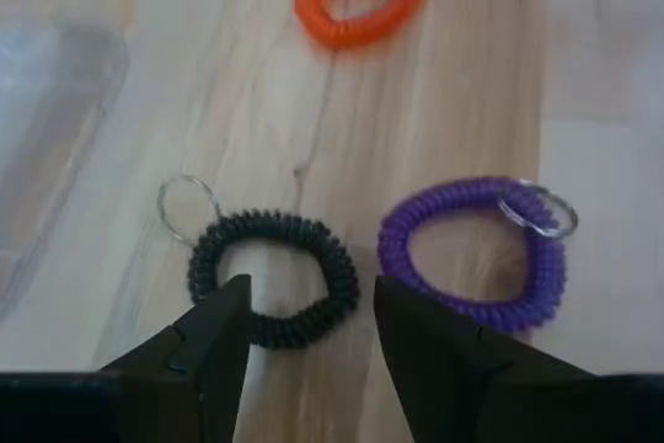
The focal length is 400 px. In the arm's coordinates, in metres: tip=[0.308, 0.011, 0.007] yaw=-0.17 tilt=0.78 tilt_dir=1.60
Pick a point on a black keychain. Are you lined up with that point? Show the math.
Black keychain: at (273, 277)
Going straight down, the gripper lands at: (323, 309)
Gap right in the picture: about -0.017 m
Gap up in the picture: about 0.012 m
Picture right, in the arm's axes = (cos(yaw), sin(yaw)) = (cos(-0.17), sin(-0.17)) = (0.986, -0.169)
Picture up, in the arm's axes = (-sin(yaw), cos(yaw)) = (0.169, 0.986)
Move = gap right * picture right + gap up * picture up = -0.017 * (0.986, -0.169) + 0.012 * (0.169, 0.986) = (-0.015, 0.015) m
Target = tip + move = (0.308, 0.011) + (-0.015, 0.015) = (0.293, 0.026) m
Length of the move = sqrt((-0.015)^2 + 0.015^2) = 0.021 m
Lined up (within 0.02 m)? 0.021 >= 0.02, so no
